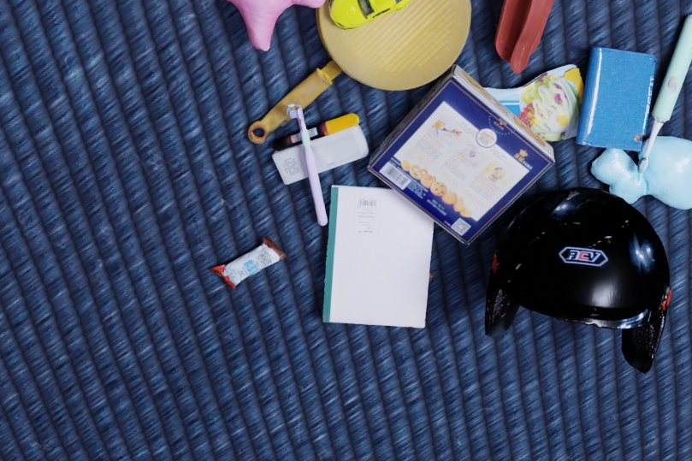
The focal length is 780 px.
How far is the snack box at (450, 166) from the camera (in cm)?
105.0
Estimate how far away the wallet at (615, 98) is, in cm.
104.9
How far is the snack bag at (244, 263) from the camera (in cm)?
111.8
